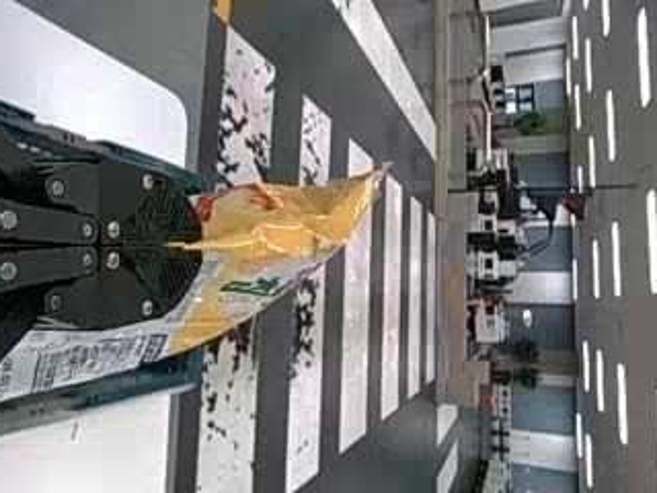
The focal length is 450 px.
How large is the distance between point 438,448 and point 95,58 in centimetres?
682.7

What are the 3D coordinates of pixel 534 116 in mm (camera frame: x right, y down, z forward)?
(6297, -3981, 13327)

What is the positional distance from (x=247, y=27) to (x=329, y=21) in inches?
42.37

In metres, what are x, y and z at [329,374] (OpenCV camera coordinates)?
(0.009, 0.840, 2.912)

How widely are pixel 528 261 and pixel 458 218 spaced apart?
8804 millimetres

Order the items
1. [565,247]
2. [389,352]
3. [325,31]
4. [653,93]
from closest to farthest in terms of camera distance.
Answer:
[325,31] < [389,352] < [653,93] < [565,247]

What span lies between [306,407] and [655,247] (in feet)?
15.892

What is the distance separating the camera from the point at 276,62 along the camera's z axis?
2.347m

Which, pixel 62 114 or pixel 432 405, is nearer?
pixel 62 114

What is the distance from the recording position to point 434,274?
20.205 ft

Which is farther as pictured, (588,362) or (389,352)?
(588,362)

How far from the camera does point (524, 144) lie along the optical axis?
13.629 meters

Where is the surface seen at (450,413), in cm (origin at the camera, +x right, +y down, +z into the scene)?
(203.4, 278.8, 733.6)

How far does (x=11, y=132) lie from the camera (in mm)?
294

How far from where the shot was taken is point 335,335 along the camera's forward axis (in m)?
3.013

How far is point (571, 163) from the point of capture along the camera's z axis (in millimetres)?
12317

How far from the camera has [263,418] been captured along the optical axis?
219.7 centimetres

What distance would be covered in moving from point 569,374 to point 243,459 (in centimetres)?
1343.6

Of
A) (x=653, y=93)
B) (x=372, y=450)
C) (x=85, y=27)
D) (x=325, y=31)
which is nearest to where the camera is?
(x=85, y=27)

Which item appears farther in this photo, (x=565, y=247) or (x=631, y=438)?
(x=565, y=247)

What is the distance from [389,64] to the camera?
4250 mm

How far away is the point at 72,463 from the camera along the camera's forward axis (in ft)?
1.585

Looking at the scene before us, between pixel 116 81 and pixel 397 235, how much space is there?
13.140ft
